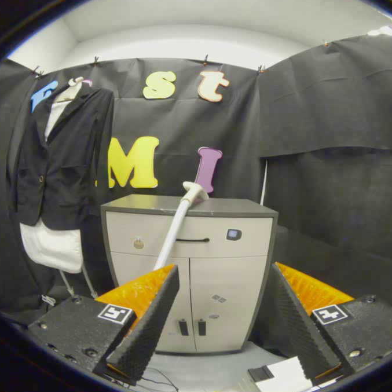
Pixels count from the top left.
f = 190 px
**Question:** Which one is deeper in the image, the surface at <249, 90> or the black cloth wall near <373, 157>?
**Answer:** the surface at <249, 90>

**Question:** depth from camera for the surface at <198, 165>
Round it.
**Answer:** about 103cm

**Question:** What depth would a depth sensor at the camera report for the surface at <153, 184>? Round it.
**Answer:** about 101cm

